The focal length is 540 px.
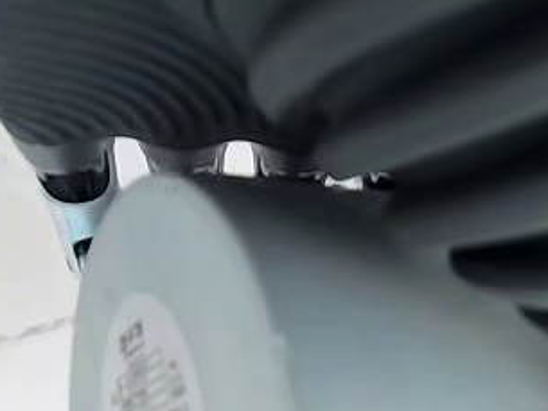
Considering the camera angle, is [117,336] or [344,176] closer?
[344,176]

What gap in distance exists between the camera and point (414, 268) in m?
0.070

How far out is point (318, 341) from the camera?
0.060 meters

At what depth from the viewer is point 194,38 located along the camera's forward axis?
0.235 feet

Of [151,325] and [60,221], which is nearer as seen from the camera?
[151,325]

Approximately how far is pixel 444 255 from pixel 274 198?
0.081ft

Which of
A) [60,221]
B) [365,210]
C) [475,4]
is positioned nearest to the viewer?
[475,4]

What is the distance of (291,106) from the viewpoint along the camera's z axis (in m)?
0.066

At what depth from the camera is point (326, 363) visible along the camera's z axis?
0.059 m

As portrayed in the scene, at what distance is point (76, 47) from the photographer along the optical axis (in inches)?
2.97

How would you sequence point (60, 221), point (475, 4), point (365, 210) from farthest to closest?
point (60, 221) > point (365, 210) > point (475, 4)

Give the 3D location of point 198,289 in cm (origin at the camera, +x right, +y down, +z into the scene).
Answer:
(-1.0, 1.1, 7.3)

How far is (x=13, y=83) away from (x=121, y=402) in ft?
0.174

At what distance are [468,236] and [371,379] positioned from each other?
0.064 ft

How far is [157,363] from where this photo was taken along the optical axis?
0.266 ft

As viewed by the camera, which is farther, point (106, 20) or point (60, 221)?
point (60, 221)

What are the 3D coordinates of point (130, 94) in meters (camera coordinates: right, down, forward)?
(-0.021, -0.016, 0.083)

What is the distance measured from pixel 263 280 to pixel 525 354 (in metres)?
0.036

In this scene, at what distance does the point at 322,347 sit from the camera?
6.0cm

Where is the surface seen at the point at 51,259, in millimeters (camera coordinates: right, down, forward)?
(-157, 39, 387)

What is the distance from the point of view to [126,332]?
0.091m
